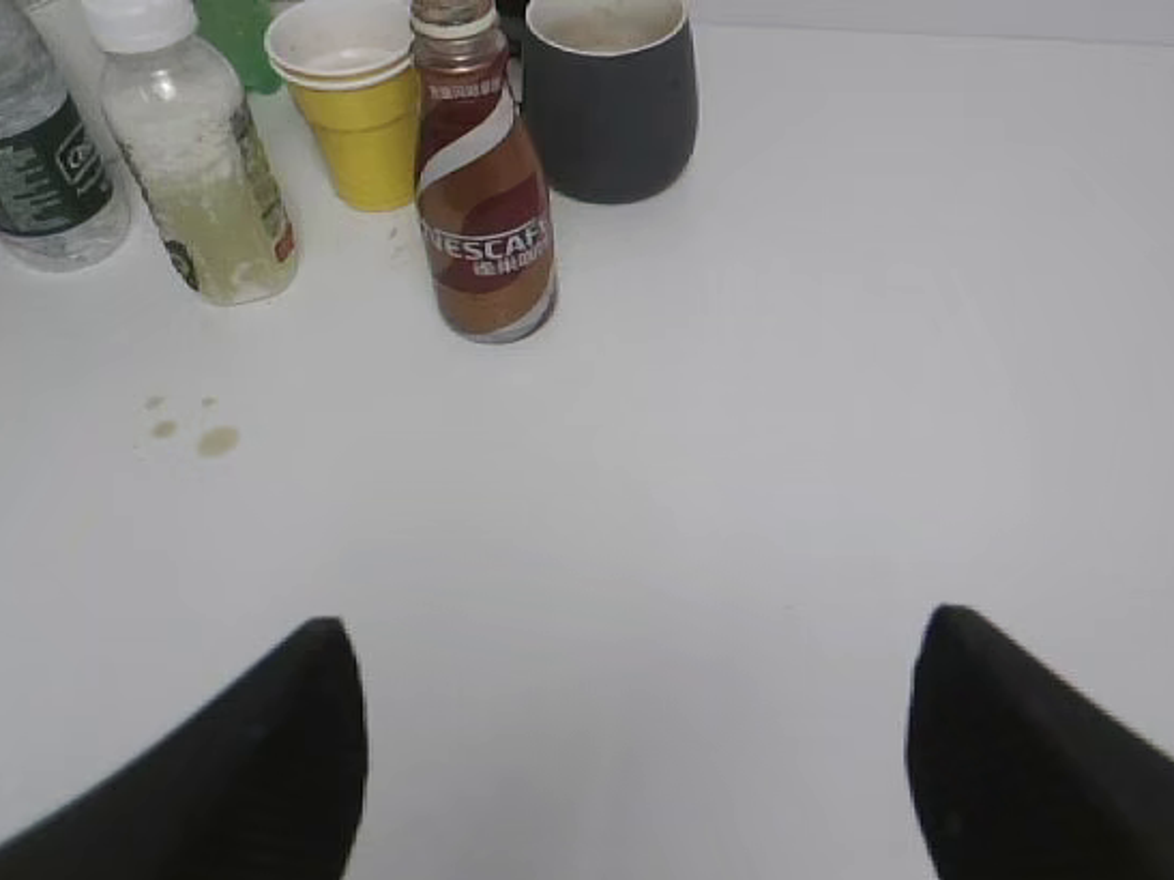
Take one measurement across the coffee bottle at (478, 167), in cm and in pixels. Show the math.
Actual size ~ 4.8 cm
Edge pixels: (417, 179), (536, 157)
Size in the image = sqrt((536 - 417)**2 + (179 - 157)**2) = 121 px
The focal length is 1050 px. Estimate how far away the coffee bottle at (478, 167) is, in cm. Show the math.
Depth = focal length * actual size / size in the image = 1050 * 4.8 / 121 = 41.7 cm
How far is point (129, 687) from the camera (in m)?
0.375
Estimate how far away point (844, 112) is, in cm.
58.1
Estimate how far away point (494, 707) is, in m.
0.369
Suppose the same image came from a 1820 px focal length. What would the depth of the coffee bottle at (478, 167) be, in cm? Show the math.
Depth = focal length * actual size / size in the image = 1820 * 4.8 / 121 = 72.2 cm
